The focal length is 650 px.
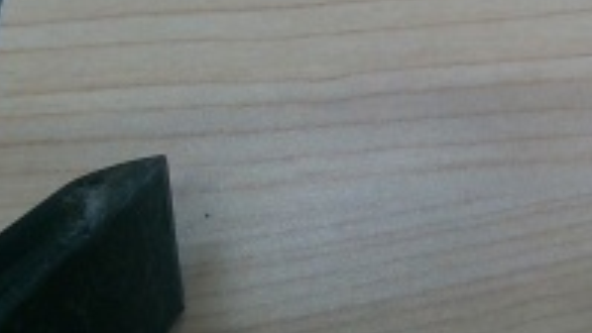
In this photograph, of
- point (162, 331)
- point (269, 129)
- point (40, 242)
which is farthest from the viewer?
point (269, 129)

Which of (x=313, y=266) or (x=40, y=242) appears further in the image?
(x=313, y=266)

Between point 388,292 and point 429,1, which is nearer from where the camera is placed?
point 388,292

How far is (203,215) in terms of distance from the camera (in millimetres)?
107

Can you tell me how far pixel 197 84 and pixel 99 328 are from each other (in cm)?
5.4

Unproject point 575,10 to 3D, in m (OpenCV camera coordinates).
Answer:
(0.052, -0.029, 0.113)

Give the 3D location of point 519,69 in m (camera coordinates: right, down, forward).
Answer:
(0.039, -0.017, 0.109)

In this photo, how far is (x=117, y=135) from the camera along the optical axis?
0.12 meters

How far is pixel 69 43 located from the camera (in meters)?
0.12

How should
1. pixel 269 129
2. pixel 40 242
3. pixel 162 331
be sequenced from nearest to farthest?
1. pixel 40 242
2. pixel 162 331
3. pixel 269 129

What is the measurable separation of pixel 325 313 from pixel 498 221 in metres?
0.03

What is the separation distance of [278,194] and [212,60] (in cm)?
2.9

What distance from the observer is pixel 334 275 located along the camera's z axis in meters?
0.10

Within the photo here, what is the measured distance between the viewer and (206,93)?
0.12m

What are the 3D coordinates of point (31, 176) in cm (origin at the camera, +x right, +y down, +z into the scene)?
(-4.2, 0.2, 11.4)

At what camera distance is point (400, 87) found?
111 millimetres

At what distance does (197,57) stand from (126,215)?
48 millimetres

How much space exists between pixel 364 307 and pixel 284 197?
2.2 cm

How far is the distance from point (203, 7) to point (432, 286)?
0.221 ft

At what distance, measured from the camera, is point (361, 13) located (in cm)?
11.9

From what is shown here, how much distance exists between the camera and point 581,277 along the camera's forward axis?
9.2cm

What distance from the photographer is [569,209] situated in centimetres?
9.7
